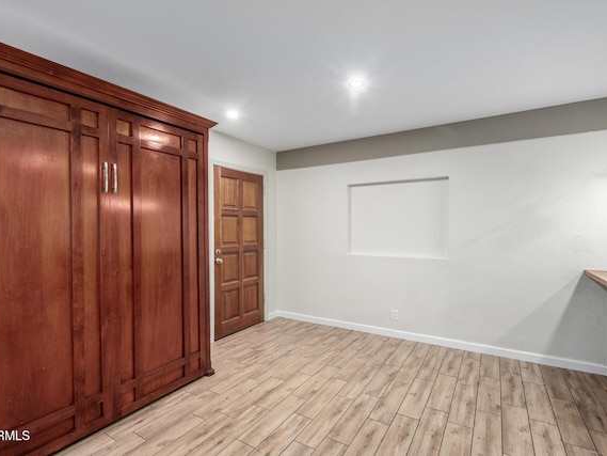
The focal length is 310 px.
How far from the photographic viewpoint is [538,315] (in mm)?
3148

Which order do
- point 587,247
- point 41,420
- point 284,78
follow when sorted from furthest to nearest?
1. point 587,247
2. point 284,78
3. point 41,420

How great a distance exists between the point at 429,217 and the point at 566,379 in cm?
195

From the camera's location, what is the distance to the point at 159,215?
2.41 m

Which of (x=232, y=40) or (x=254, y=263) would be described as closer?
(x=232, y=40)

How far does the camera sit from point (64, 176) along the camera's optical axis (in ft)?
6.20

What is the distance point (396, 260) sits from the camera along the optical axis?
391 centimetres

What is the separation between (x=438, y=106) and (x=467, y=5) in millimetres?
1444

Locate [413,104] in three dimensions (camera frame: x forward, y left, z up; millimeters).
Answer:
(2949, -1035, 1170)

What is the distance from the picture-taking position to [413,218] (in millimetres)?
3890

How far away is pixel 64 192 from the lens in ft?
6.20

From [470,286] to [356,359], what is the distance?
1.49 meters

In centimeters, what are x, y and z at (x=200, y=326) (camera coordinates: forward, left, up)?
(277, 94, -89)

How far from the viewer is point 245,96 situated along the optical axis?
2747 mm

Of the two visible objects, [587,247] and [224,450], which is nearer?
[224,450]

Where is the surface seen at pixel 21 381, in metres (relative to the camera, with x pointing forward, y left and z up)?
(1.71, 1.59, -0.87)

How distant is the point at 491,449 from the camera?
194cm

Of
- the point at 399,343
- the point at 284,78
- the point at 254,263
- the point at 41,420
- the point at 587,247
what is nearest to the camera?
the point at 41,420

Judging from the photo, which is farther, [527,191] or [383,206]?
[383,206]

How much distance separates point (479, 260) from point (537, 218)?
665 millimetres

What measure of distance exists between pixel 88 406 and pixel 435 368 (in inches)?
114

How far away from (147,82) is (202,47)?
2.53 feet

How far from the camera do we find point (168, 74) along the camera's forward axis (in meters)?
2.32
